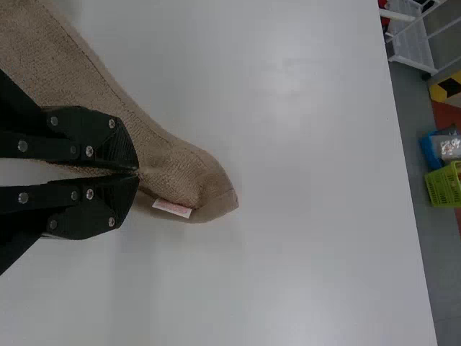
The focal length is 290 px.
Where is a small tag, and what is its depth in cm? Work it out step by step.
Pixel: (171, 207)
Edges: (153, 202), (190, 214)
Span in pixels = √((190 − 153)² + (214 − 202)²) = 39 px
Actual span ≈ 3.1 cm
Distance from the camera = focal length × actual span ÷ span in pixels = 290 × 3.1 ÷ 39 = 23.1 cm
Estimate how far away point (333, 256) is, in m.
0.275
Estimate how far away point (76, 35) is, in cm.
23.4
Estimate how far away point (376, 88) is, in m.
0.369
